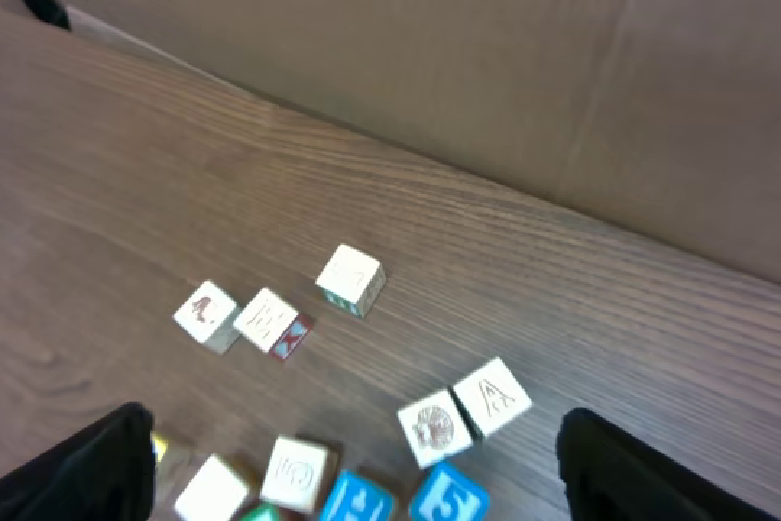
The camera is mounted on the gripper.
(1) Seen through the front of a slide of this image, which side holds the pale cube at <206, 316>, left or right?
Solution: left
(2) Going to the white cube at <431, 418> after the pale cube at <206, 316>, would the gripper head left or right?
Solution: right
